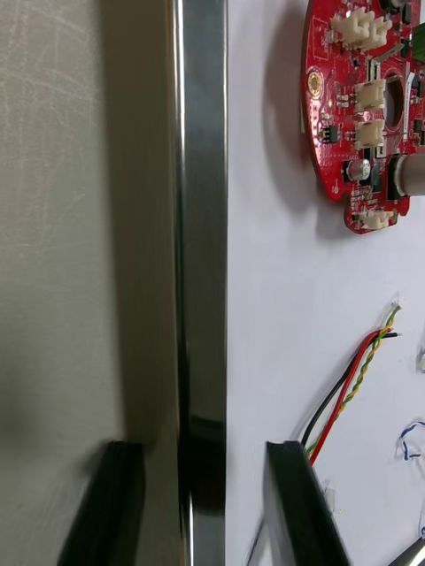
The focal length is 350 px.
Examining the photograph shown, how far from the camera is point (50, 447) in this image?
95mm

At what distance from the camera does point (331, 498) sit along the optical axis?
0.549ft

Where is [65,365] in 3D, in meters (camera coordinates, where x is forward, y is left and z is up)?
(0.094, 0.037, -0.022)

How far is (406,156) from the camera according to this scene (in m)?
0.133

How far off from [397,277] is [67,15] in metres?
0.161

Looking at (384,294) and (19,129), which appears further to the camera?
(384,294)

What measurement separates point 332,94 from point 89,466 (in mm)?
133

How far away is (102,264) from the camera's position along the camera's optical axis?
0.305 ft

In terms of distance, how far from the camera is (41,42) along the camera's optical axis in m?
0.078

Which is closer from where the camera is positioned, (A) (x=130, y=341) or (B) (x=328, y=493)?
(A) (x=130, y=341)

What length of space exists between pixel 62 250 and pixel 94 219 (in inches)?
0.44

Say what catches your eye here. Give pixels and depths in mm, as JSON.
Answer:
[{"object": "circuit board", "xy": [359, 116], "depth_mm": 113}]

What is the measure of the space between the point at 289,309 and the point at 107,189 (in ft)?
0.255

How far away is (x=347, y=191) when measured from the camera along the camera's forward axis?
117 mm

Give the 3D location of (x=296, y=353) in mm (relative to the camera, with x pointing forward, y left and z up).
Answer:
(137, -36, -28)

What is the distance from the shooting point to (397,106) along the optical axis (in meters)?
0.137

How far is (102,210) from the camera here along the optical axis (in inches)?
3.57

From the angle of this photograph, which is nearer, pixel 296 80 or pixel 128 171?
pixel 128 171
